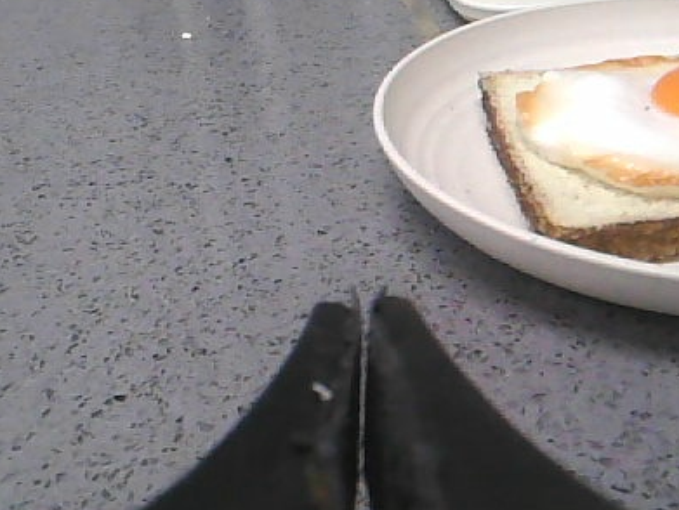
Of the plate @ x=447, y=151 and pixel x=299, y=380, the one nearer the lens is pixel x=299, y=380.
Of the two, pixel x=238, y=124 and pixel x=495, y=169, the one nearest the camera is pixel x=495, y=169.
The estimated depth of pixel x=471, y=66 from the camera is 12.8 inches.
